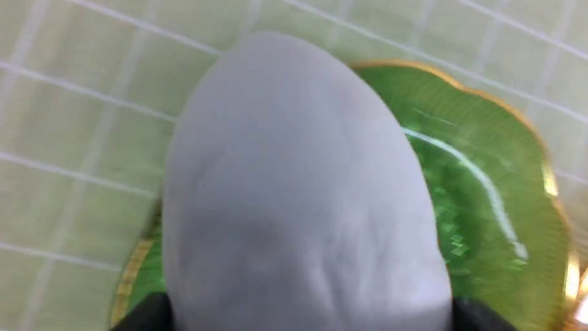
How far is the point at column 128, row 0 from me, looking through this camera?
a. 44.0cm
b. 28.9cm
b.
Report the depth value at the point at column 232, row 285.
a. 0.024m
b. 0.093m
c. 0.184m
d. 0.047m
b.
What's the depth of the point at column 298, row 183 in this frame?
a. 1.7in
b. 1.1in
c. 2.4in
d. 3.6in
d.
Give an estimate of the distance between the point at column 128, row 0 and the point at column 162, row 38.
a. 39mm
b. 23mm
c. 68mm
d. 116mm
b.
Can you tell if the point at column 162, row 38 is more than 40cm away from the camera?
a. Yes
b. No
b.
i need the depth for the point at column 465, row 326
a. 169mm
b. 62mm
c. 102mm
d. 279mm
c.
